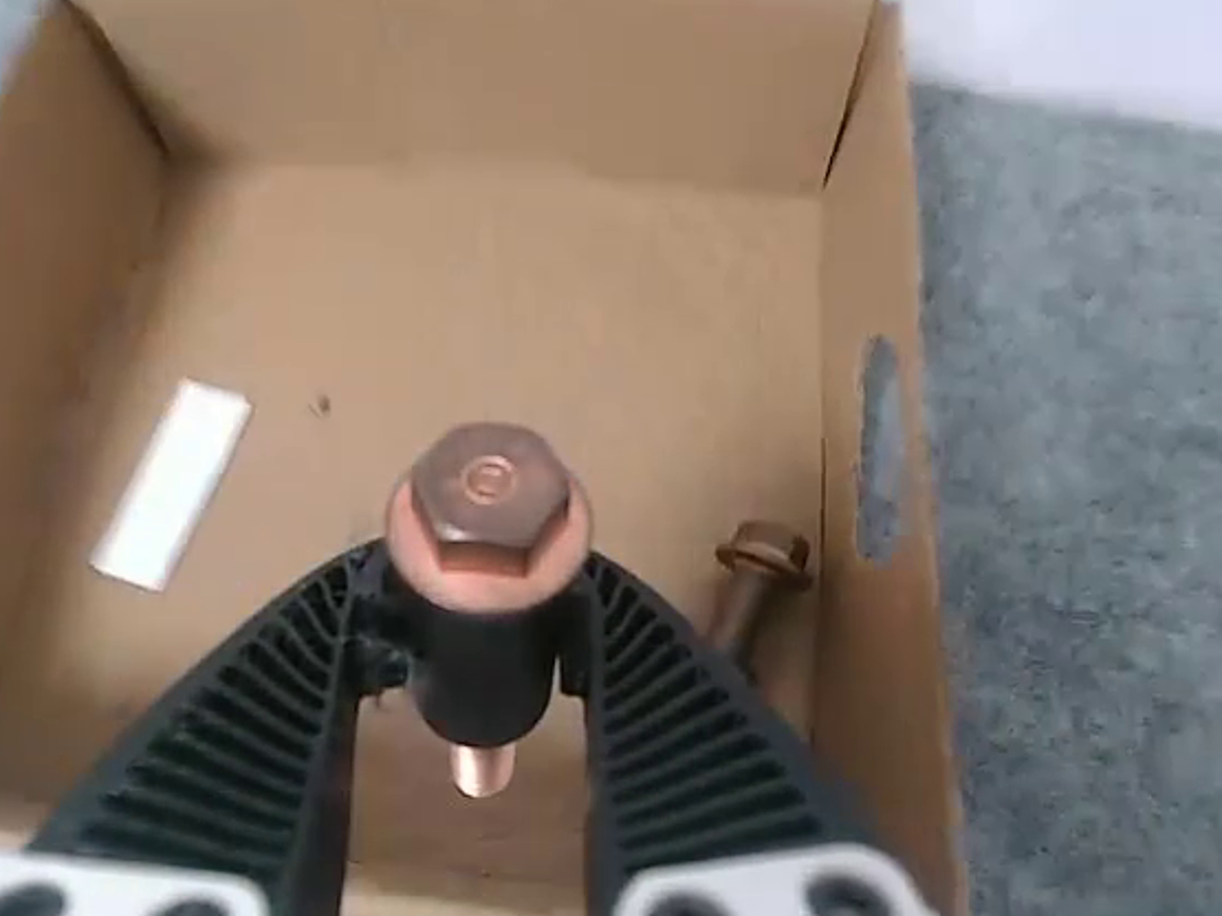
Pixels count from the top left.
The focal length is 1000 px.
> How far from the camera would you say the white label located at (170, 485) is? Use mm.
240 mm
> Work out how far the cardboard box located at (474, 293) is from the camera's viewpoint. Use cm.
26 cm
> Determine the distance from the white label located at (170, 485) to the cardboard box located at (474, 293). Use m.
0.09 m
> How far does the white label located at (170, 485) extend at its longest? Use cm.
5 cm
